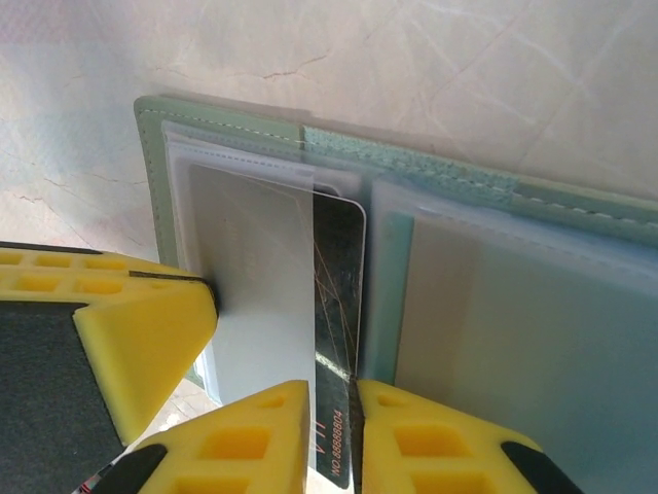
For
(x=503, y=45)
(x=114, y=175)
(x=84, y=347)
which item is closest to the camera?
(x=503, y=45)

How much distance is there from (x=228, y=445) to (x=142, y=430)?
0.114ft

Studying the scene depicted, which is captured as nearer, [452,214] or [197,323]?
[452,214]

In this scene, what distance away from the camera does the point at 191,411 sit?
0.184 metres

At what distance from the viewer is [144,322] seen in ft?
0.302

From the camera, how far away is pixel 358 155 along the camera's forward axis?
0.081 meters

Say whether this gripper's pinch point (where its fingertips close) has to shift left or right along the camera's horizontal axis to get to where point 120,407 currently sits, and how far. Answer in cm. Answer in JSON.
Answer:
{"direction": "left", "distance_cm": 4.6}

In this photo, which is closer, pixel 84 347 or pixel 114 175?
pixel 84 347

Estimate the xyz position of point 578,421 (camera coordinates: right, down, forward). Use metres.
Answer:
(0.046, 0.031, 0.073)

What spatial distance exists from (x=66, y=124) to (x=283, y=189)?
0.349 ft

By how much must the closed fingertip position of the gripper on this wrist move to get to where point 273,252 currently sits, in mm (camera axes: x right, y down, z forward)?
(-14, -34, 7)

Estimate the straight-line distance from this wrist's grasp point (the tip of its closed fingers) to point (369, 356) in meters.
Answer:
0.014

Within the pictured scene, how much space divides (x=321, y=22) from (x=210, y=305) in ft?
0.254

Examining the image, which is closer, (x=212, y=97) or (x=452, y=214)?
(x=452, y=214)

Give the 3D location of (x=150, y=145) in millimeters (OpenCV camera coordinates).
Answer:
(-53, -31, 122)

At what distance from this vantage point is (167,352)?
0.324ft

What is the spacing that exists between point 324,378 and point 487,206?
6.0 cm

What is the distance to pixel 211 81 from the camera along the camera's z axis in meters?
0.098

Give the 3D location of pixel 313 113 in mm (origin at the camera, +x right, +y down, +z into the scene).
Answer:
(-2, -28, 85)

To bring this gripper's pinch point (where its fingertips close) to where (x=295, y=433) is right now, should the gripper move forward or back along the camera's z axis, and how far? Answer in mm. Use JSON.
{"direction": "back", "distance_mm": 26}

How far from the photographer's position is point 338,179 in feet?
0.277

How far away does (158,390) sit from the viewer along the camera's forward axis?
96 millimetres

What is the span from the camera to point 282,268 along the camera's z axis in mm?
100

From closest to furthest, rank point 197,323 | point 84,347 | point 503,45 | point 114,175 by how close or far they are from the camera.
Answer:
point 503,45 < point 84,347 < point 197,323 < point 114,175

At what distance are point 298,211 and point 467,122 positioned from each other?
40 mm

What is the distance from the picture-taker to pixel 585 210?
0.062 meters
